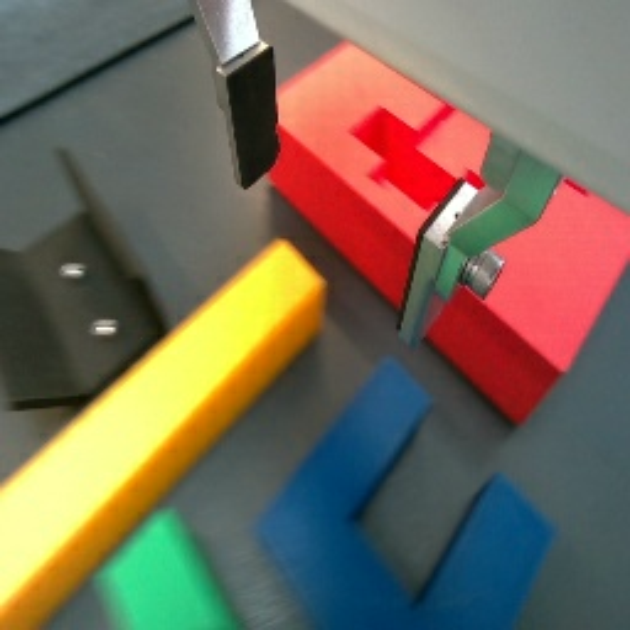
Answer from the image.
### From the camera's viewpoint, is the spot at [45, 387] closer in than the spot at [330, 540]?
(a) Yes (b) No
b

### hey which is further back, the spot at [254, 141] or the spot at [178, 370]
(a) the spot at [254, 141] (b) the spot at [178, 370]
b

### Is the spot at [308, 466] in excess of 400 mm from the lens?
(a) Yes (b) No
b

